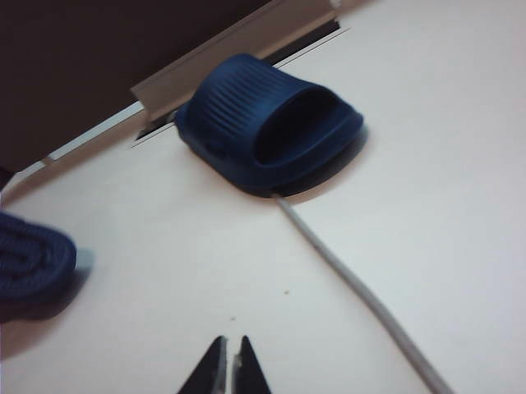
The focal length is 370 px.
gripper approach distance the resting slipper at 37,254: 0.223 m.
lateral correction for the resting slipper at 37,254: Left.
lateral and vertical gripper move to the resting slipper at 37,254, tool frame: 0.227 m left, 0.166 m down.
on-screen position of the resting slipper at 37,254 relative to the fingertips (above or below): Above.
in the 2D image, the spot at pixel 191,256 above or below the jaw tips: Above.
